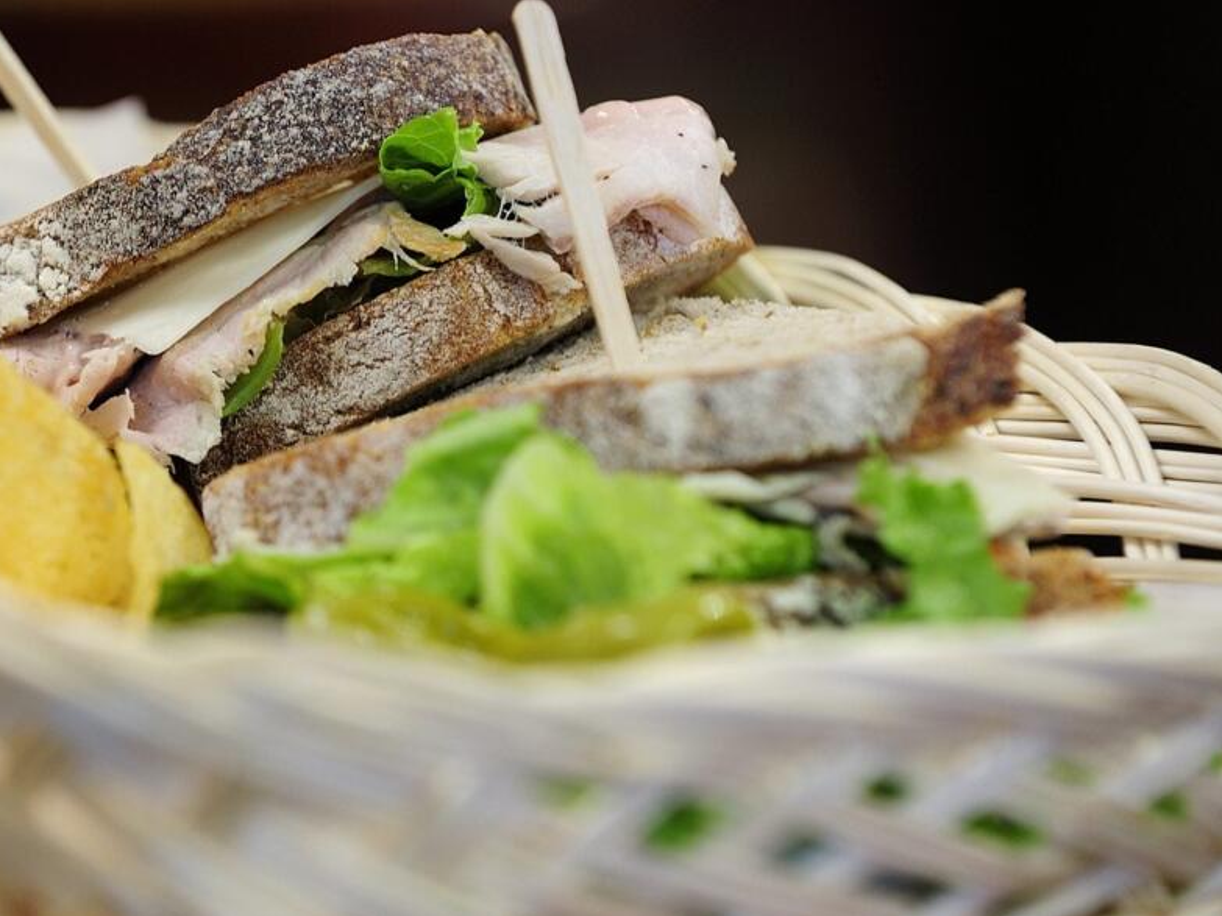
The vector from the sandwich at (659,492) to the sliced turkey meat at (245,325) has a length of 10.1 cm.
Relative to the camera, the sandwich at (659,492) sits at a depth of 32.3 cm.
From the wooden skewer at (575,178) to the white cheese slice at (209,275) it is 7.3 cm.
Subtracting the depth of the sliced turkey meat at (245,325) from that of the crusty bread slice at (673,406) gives -6.0 cm.
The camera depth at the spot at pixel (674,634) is 29.3 cm.
